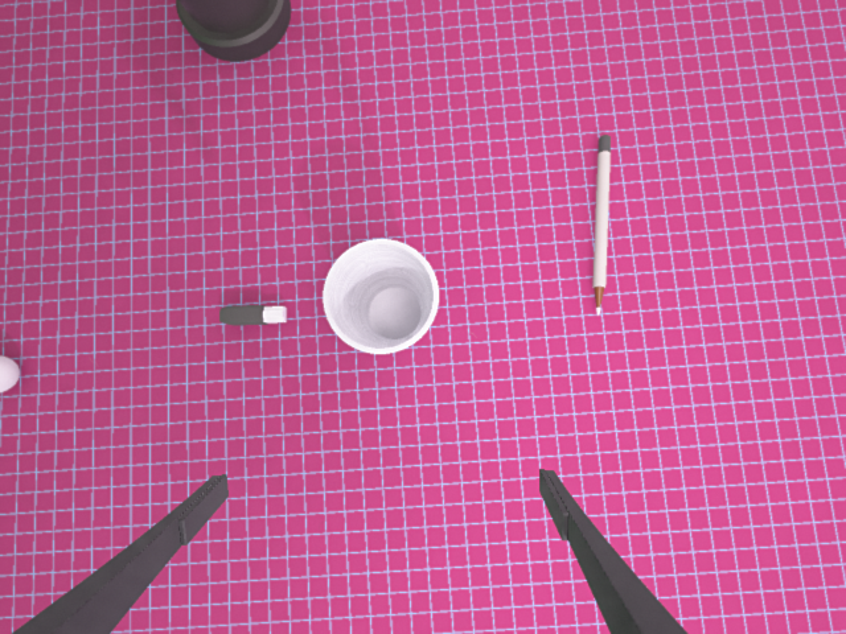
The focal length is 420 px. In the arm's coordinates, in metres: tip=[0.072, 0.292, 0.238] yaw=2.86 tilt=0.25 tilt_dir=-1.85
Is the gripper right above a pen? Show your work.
Pen: pixel (602, 218)
Spot straight below the gripper: (410, 416)
Gap right in the picture ≈ 0.152 m
Gap up in the picture ≈ 0.148 m
Picture right, in the arm's axes = (cos(yaw), sin(yaw)) = (cos(2.86), sin(2.86)) = (-0.961, 0.278)
Picture up, in the arm's axes = (-sin(yaw), cos(yaw)) = (-0.278, -0.961)
Move = gap right * picture right + gap up * picture up = 0.152 * (-0.961, 0.278) + 0.148 * (-0.278, -0.961) = (-0.187, -0.100) m
Goal = tip + move = (0.072, 0.292) + (-0.187, -0.100) = (-0.115, 0.192) m
Distance to move = sqrt((-0.187)^2 + (-0.100)^2) = 0.212 m
Lined up (within 0.02 m)? 0.212 >= 0.02, so no
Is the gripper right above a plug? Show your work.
Plug: pixel (251, 315)
Spot straight below the gripper: (410, 416)
Gap right in the picture ≈ -0.117 m
Gap up in the picture ≈ 0.081 m
Picture right, in the arm's axes = (cos(yaw), sin(yaw)) = (cos(2.86), sin(2.86)) = (-0.961, 0.278)
Picture up, in the arm's axes = (-sin(yaw), cos(yaw)) = (-0.278, -0.961)
Move = gap right * picture right + gap up * picture up = -0.117 * (-0.961, 0.278) + 0.081 * (-0.278, -0.961) = (0.090, -0.110) m
Goal = tip + move = (0.072, 0.292) + (0.090, -0.110) = (0.162, 0.182) m
Distance to move = sqrt(0.090^2 + (-0.110)^2) = 0.142 m
Lined up (within 0.02 m)? 0.142 >= 0.02, so no
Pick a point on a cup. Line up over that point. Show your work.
Cup: pixel (381, 296)
Spot straight below the gripper: (410, 416)
Gap right in the picture ≈ -0.021 m
Gap up in the picture ≈ 0.093 m
Picture right, in the arm's axes = (cos(yaw), sin(yaw)) = (cos(2.86), sin(2.86)) = (-0.961, 0.278)
Picture up, in the arm's axes = (-sin(yaw), cos(yaw)) = (-0.278, -0.961)
Move = gap right * picture right + gap up * picture up = -0.021 * (-0.961, 0.278) + 0.093 * (-0.278, -0.961) = (-0.006, -0.095) m
Goal = tip + move = (0.072, 0.292) + (-0.006, -0.095) = (0.066, 0.197) m
Distance to move = sqrt((-0.006)^2 + (-0.095)^2) = 0.095 m
Already lined up (within 0.02 m)? 0.095 >= 0.02, so no
